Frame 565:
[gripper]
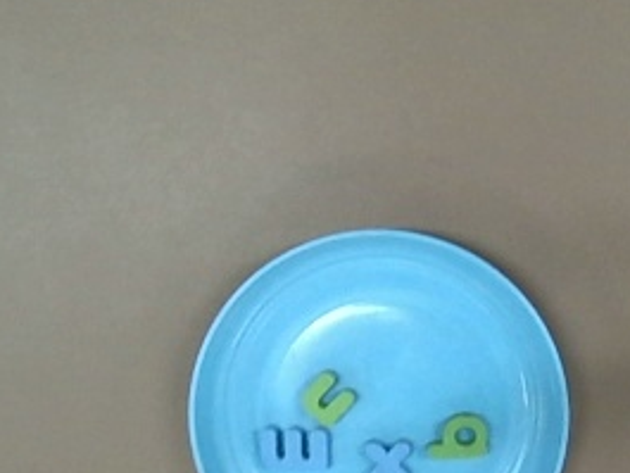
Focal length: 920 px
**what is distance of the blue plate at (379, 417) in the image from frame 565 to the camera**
49.9 cm

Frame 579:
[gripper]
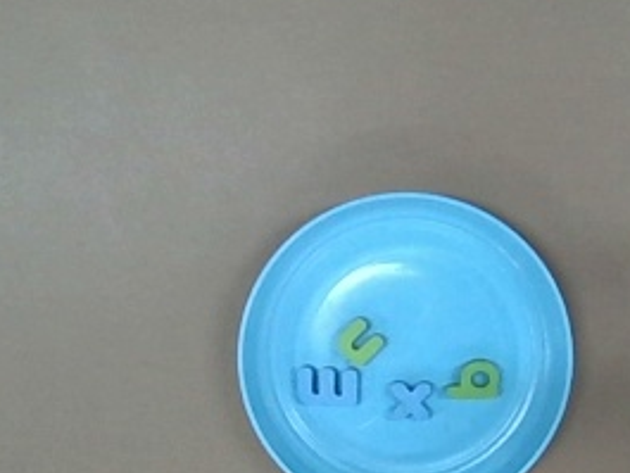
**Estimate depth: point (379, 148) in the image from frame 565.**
49.8 cm

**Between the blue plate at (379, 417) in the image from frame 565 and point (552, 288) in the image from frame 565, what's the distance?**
11.8 cm

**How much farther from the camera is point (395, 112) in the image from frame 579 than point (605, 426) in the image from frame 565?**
7.4 cm

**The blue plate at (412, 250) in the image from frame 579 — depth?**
56.0 cm

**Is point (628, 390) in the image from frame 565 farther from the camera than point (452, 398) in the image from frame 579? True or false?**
false

